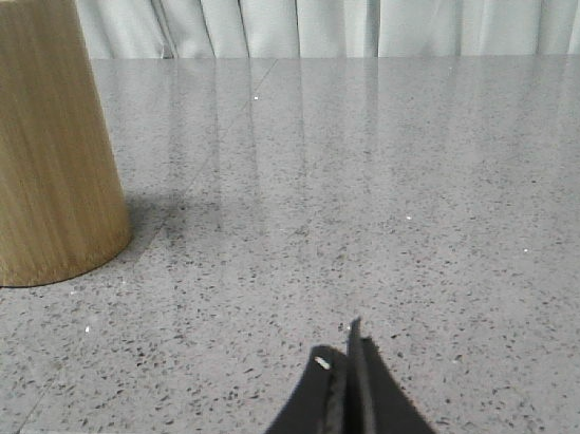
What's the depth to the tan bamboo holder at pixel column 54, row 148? about 0.236 meters
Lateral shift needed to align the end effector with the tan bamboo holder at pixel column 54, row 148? 0.130 meters to the left
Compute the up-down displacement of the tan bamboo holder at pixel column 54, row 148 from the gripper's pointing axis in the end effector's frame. 0.027 meters up
